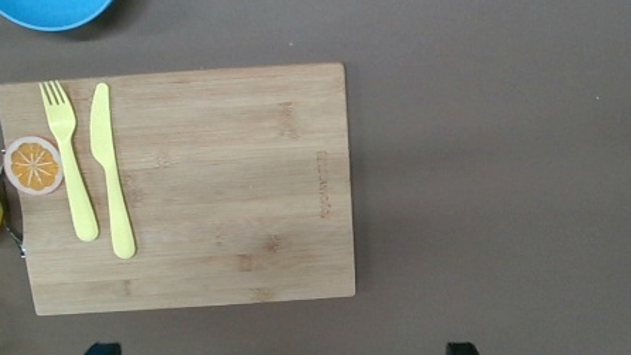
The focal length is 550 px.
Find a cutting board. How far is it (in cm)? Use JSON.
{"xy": [235, 154], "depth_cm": 53.2}
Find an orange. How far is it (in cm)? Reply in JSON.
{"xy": [34, 170], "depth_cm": 52.6}
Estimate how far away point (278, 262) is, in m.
0.556
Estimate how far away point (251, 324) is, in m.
0.582
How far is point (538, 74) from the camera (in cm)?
53.8
